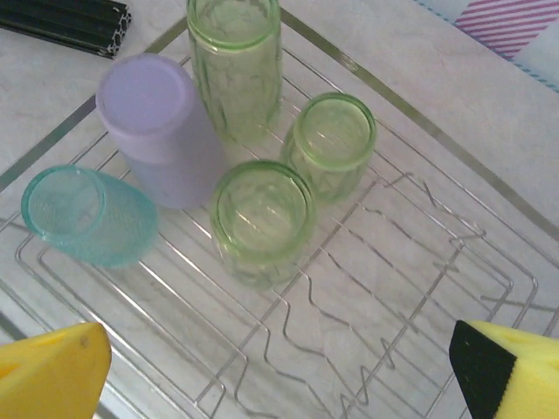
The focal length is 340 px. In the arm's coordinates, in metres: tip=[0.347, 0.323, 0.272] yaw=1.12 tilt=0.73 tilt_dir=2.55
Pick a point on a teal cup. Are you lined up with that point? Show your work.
Teal cup: pixel (88, 217)
Spot straight below the gripper: (248, 314)
Gap right in the picture: about -0.111 m
Gap up in the picture: about 0.066 m
Picture right, in the arm's axes = (cos(yaw), sin(yaw)) = (cos(1.12), sin(1.12)) = (0.436, 0.900)
Picture up, in the arm's axes = (-sin(yaw), cos(yaw)) = (-0.900, 0.436)
Move = gap right * picture right + gap up * picture up = -0.111 * (0.436, 0.900) + 0.066 * (-0.900, 0.436) = (-0.108, -0.071) m
Target = tip + move = (0.347, 0.323) + (-0.108, -0.071) = (0.239, 0.252) m
Distance to move = sqrt((-0.108)^2 + (-0.071)^2) = 0.129 m
Lined up (within 0.02 m)? 0.129 >= 0.02, so no
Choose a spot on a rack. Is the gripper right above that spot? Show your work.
Rack: pixel (489, 219)
Spot straight below the gripper: (248, 314)
Gap right in the picture: about 0.268 m
Gap up in the picture: about 0.099 m
Picture right, in the arm's axes = (cos(yaw), sin(yaw)) = (cos(1.12), sin(1.12)) = (0.436, 0.900)
Picture up, in the arm's axes = (-sin(yaw), cos(yaw)) = (-0.900, 0.436)
Move = gap right * picture right + gap up * picture up = 0.268 * (0.436, 0.900) + 0.099 * (-0.900, 0.436) = (0.028, 0.284) m
Target = tip + move = (0.347, 0.323) + (0.028, 0.284) = (0.375, 0.607) m
Distance to move = sqrt(0.028^2 + 0.284^2) = 0.285 m
Lined up (within 0.02 m)? 0.285 >= 0.02, so no
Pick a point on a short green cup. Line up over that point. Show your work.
Short green cup: pixel (263, 214)
Spot straight below the gripper: (248, 314)
Gap right in the picture: about 0.002 m
Gap up in the picture: about 0.059 m
Picture right, in the arm's axes = (cos(yaw), sin(yaw)) = (cos(1.12), sin(1.12)) = (0.436, 0.900)
Picture up, in the arm's axes = (-sin(yaw), cos(yaw)) = (-0.900, 0.436)
Move = gap right * picture right + gap up * picture up = 0.002 * (0.436, 0.900) + 0.059 * (-0.900, 0.436) = (-0.052, 0.028) m
Target = tip + move = (0.347, 0.323) + (-0.052, 0.028) = (0.295, 0.351) m
Distance to move = sqrt((-0.052)^2 + 0.028^2) = 0.059 m
Lined up before the move (within 0.02 m)? 0.059 >= 0.02, so no
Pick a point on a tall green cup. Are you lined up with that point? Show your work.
Tall green cup: pixel (234, 61)
Spot straight below the gripper: (248, 314)
Gap right in the picture: about -0.016 m
Gap up in the picture: about 0.162 m
Picture right, in the arm's axes = (cos(yaw), sin(yaw)) = (cos(1.12), sin(1.12)) = (0.436, 0.900)
Picture up, in the arm's axes = (-sin(yaw), cos(yaw)) = (-0.900, 0.436)
Move = gap right * picture right + gap up * picture up = -0.016 * (0.436, 0.900) + 0.162 * (-0.900, 0.436) = (-0.153, 0.056) m
Target = tip + move = (0.347, 0.323) + (-0.153, 0.056) = (0.194, 0.379) m
Distance to move = sqrt((-0.153)^2 + 0.056^2) = 0.163 m
Lined up (within 0.02 m)? 0.163 >= 0.02, so no
